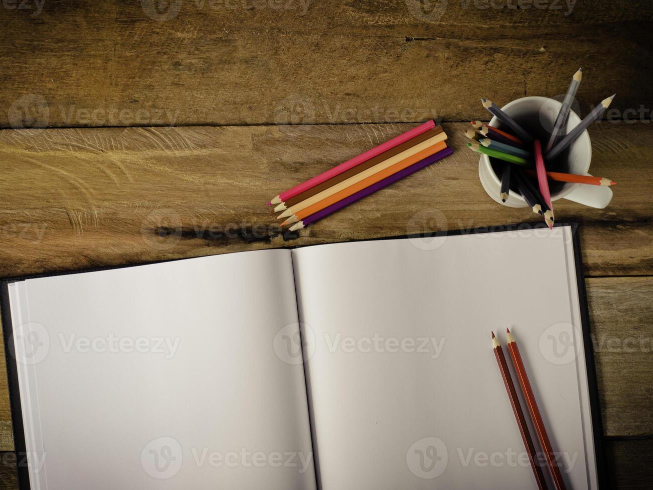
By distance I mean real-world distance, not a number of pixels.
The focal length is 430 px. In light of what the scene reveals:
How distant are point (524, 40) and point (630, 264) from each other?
0.34 m

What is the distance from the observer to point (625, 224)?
59cm

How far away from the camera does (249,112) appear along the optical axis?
60 cm

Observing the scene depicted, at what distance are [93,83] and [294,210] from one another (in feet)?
1.10

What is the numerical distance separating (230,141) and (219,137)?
2cm

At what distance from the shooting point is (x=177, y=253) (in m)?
0.58

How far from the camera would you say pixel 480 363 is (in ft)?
1.86

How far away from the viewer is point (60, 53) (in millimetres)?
598

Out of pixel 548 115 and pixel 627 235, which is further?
pixel 627 235

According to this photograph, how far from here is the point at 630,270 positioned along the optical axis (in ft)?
1.94

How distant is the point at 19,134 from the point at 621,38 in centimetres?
85

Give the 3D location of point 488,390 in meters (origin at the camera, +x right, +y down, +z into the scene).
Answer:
(0.21, 0.19, 0.56)

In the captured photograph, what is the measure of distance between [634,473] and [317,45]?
2.36 ft

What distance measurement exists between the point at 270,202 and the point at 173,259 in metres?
0.15

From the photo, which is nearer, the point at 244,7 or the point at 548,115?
the point at 548,115

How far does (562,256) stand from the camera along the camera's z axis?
0.57 m

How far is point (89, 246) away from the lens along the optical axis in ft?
1.92

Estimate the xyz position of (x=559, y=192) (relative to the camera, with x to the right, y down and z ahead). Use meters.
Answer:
(0.26, -0.06, 0.49)

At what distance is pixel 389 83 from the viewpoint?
61 centimetres

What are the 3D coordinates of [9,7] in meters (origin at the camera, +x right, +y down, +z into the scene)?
(-0.44, -0.33, 0.60)
